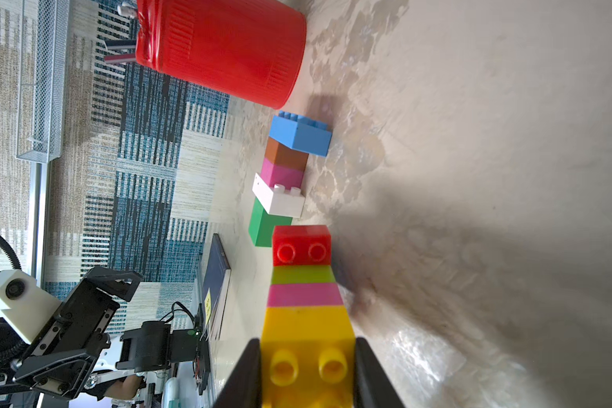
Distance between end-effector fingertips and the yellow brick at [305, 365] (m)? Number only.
0.014

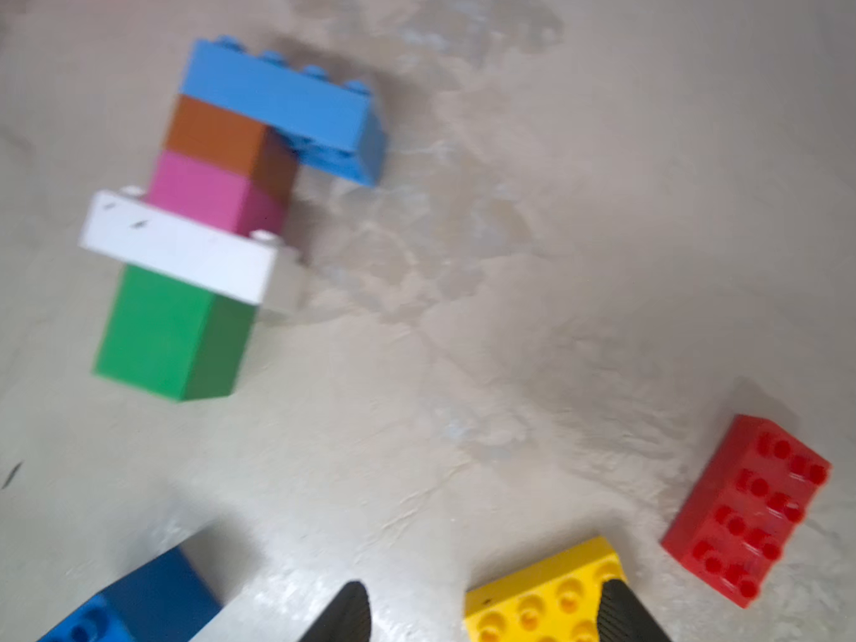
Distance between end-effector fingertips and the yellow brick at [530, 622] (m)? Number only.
0.080

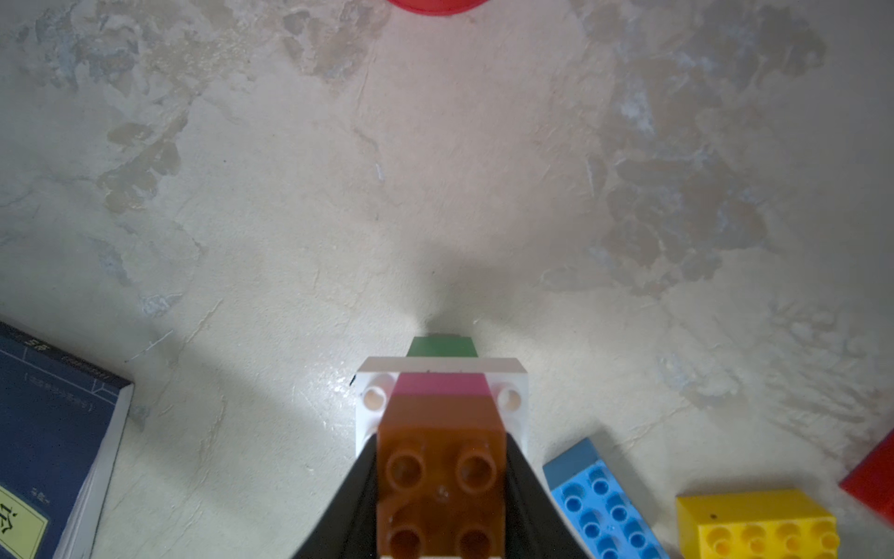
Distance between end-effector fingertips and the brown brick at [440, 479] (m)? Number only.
0.012

